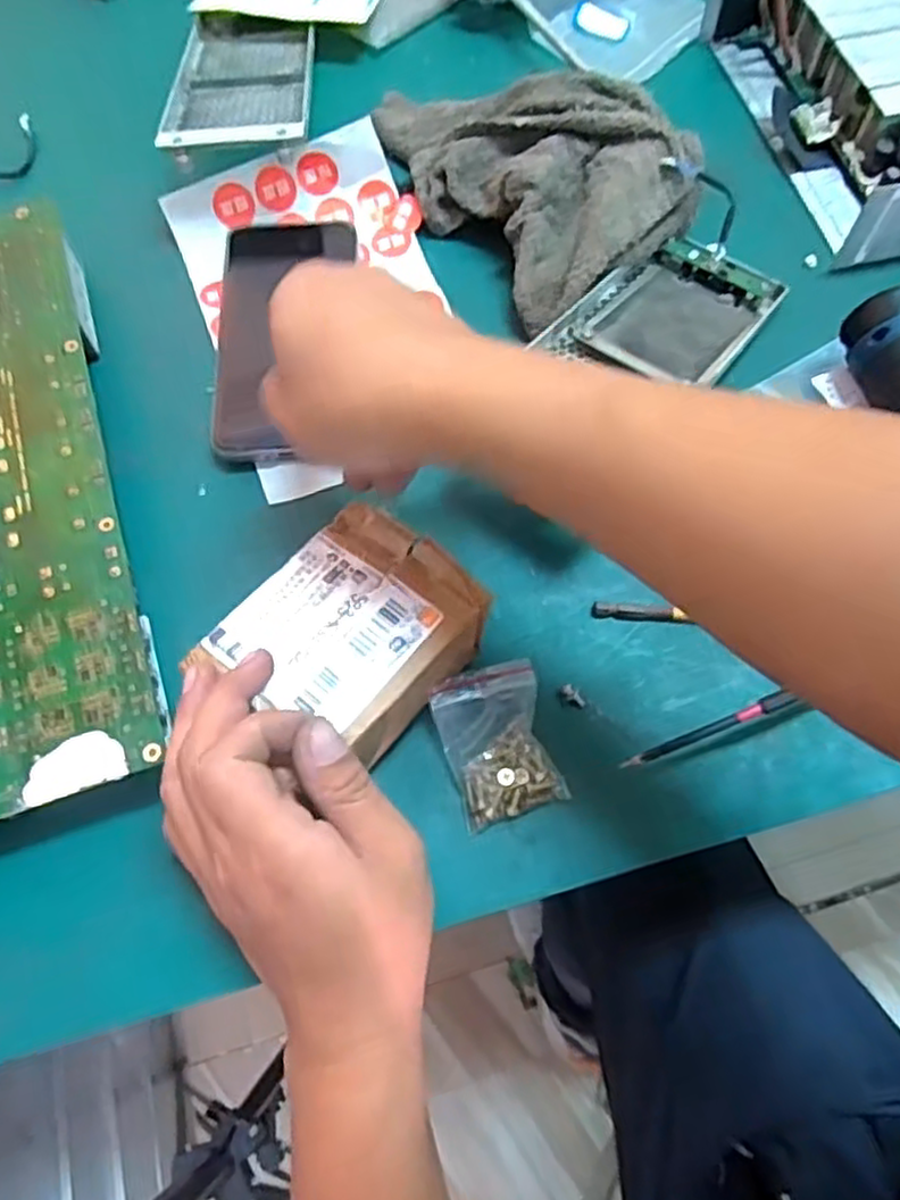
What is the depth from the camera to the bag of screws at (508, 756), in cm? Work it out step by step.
Edge pixels: (471, 671), (519, 817)
Actual span across the view: about 6.7 cm
Span in the image = sqrt((519 - 471)^2 + (817 - 671)^2) = 154 px
Focal length: about 800 px
Depth = focal length * actual span / span in the image = 800 * 6.7 / 154 = 34.8 cm
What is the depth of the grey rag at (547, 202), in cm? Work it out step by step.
Edge pixels: (388, 96), (549, 326)
Actual span across the view: about 16.4 cm
Span in the image = sqrt((549 - 388)^2 + (326 - 96)^2) = 281 px
Depth = focal length * actual span / span in the image = 800 * 16.4 / 281 = 46.7 cm
